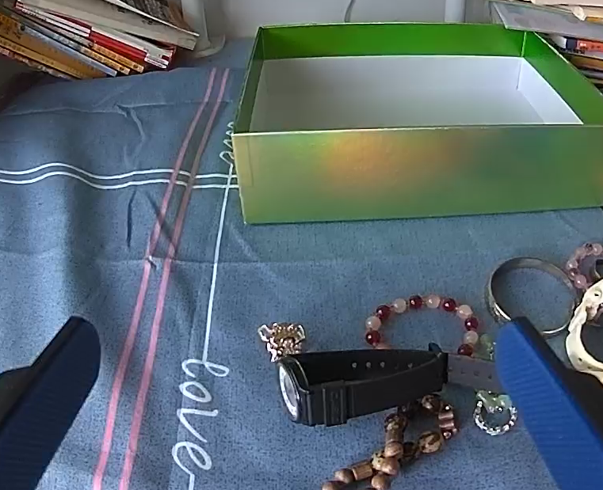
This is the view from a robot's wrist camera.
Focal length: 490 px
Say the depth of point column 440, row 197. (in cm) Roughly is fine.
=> 32 cm.
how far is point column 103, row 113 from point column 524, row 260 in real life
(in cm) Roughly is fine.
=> 42 cm.
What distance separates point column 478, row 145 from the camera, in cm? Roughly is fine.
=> 29 cm.
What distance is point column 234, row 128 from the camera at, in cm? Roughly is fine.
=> 29 cm.
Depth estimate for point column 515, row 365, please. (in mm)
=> 102 mm.
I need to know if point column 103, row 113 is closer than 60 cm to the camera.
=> Yes.
